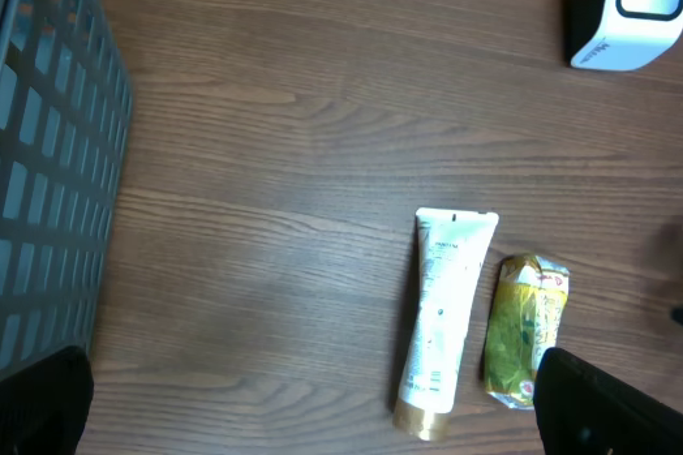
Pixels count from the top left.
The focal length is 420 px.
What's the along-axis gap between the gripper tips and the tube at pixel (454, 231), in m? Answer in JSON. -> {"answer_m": 0.282}
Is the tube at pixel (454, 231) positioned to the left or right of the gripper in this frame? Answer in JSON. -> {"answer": "right"}
